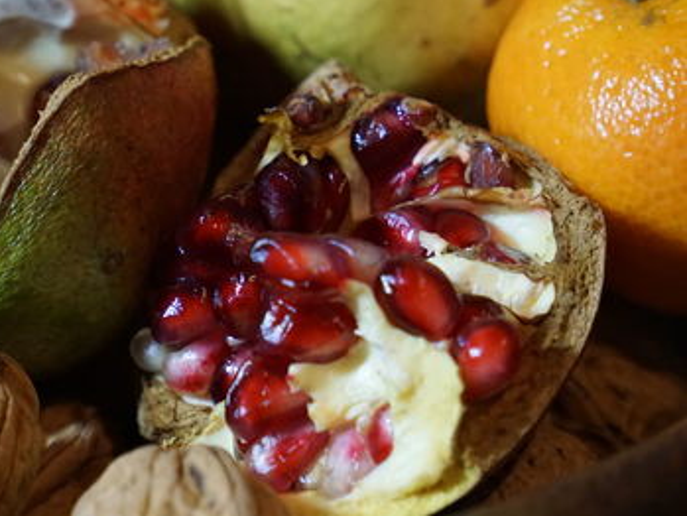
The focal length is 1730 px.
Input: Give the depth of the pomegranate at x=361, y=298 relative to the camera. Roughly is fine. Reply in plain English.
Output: Maybe 0.24 m.
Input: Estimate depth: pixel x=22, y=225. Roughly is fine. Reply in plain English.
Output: It's 0.25 m away.
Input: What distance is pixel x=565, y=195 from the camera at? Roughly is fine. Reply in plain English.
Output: Pixel x=565, y=195 sits about 0.26 m away.
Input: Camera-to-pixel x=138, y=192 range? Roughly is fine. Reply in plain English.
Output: Looks like 0.26 m.
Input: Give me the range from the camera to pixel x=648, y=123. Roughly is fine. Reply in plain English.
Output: It's about 0.26 m away.
